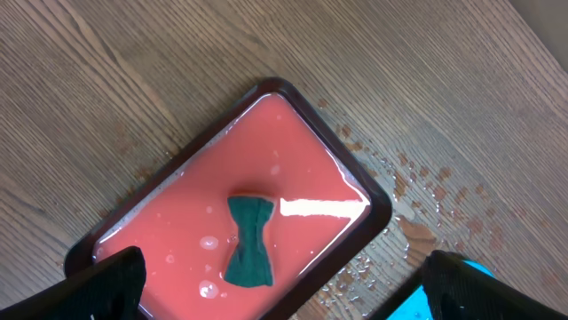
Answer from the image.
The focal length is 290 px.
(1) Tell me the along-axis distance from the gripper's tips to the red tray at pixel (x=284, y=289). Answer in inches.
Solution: Approximately 5.7in.
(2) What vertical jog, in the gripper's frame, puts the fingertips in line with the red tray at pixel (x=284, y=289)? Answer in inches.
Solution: Down: 7.4in.
